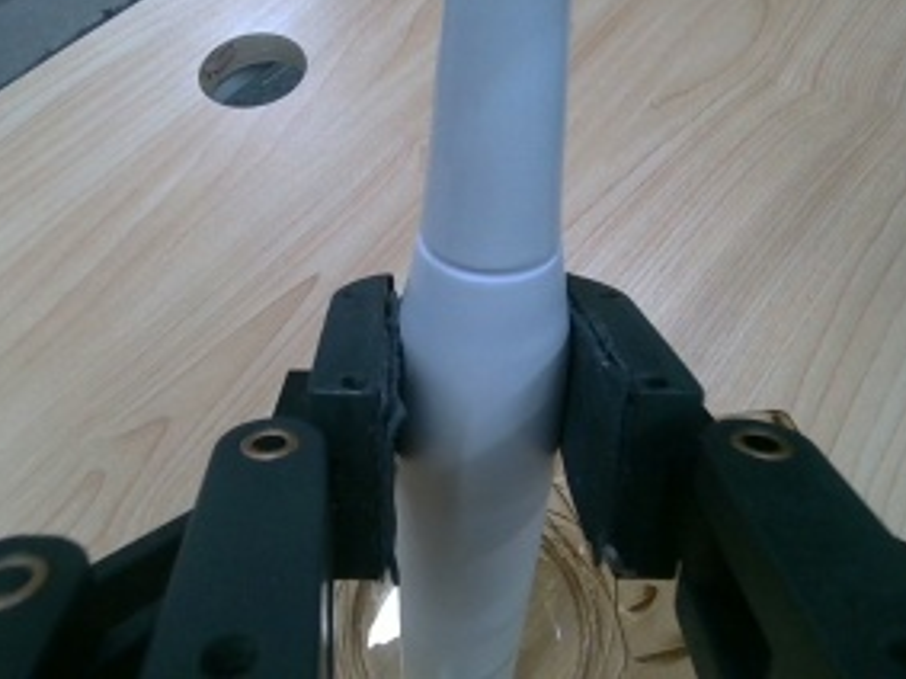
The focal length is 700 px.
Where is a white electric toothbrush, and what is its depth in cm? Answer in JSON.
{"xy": [485, 296], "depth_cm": 8.6}
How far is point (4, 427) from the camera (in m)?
0.23
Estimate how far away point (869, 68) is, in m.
0.30
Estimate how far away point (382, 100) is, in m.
0.30
